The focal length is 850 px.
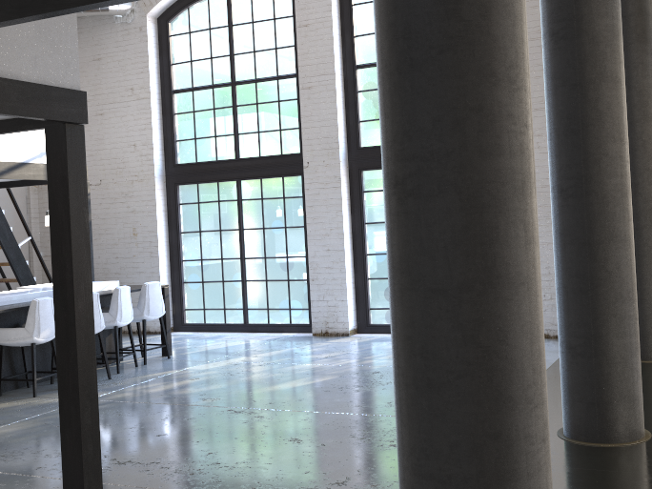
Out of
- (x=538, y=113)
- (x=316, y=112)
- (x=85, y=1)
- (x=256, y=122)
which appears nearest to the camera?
(x=85, y=1)

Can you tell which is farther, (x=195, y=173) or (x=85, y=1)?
(x=195, y=173)

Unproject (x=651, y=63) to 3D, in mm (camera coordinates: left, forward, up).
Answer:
(-3222, 8262, 1792)

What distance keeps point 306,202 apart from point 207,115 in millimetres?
2235

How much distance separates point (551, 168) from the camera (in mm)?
5713

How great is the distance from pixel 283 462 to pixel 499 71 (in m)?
3.55

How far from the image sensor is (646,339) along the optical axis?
831 centimetres

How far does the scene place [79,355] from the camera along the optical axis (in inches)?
193

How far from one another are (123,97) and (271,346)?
4658mm

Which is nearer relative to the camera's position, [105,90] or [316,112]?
[316,112]

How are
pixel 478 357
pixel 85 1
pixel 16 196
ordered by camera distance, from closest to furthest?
pixel 85 1, pixel 478 357, pixel 16 196

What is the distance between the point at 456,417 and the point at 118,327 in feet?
24.0

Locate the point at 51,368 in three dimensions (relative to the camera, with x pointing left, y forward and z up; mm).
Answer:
(2852, 8896, -1287)

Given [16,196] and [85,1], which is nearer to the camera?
[85,1]

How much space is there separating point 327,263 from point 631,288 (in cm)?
614

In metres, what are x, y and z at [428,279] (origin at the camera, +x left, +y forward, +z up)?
(-0.33, 2.75, -0.11)

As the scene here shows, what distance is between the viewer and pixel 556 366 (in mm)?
8319

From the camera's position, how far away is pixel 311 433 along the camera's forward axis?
20.6 ft

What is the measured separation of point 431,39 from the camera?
270 centimetres

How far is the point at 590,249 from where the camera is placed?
5505mm

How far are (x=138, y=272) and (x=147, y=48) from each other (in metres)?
3.34

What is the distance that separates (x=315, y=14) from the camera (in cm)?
1125

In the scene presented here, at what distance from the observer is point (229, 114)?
484 inches
